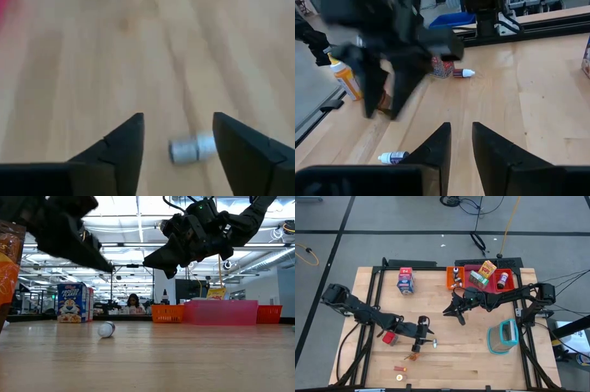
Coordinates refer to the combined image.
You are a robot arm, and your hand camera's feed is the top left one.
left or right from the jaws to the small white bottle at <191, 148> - Right.
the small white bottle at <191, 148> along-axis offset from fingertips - 5.1 cm.
